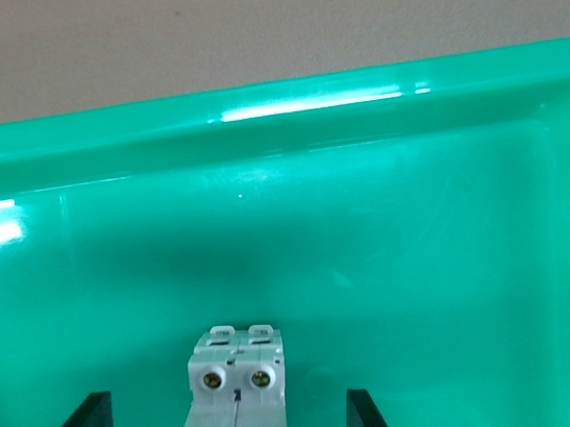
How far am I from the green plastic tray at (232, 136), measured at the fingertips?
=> That's about 4 in.
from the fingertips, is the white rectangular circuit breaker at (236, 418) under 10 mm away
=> no
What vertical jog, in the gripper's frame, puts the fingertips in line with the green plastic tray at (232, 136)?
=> It's 4 in up in the gripper's frame.
